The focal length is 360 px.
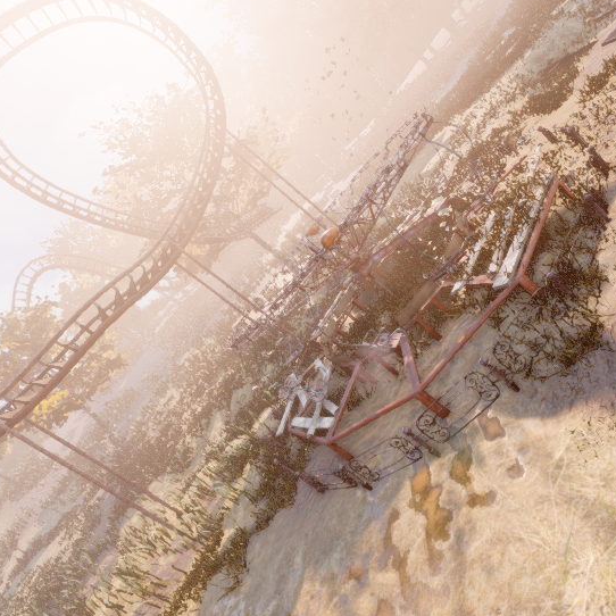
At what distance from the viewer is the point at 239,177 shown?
3080cm

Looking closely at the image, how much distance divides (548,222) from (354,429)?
679cm

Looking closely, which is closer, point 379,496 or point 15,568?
point 379,496

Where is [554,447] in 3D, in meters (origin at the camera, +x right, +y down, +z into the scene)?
(3.65, 2.05, 5.34)

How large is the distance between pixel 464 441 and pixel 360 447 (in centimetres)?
355

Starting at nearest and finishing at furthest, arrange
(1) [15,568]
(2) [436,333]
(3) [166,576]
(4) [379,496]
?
(4) [379,496], (2) [436,333], (3) [166,576], (1) [15,568]

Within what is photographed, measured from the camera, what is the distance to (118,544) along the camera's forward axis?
72.4 feet

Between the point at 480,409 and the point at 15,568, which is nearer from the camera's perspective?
the point at 480,409

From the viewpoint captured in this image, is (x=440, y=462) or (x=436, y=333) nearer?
(x=440, y=462)

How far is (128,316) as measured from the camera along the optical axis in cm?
6471

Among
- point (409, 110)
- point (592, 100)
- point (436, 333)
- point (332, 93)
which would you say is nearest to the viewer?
point (436, 333)

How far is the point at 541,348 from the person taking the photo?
6.14 m

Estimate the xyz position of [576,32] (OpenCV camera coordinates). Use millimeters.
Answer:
(13455, -13808, 16960)

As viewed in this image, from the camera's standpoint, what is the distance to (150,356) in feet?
195

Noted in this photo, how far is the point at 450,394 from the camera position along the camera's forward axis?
8117mm

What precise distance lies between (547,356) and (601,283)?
1626 millimetres

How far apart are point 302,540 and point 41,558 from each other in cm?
3500

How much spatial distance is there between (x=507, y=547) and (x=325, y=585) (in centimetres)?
424

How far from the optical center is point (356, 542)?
25.3 feet

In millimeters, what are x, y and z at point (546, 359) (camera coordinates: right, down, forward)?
(4105, 873, 6135)

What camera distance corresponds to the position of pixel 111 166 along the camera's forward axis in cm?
2781

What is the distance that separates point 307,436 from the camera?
10.4 metres

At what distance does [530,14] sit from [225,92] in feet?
150
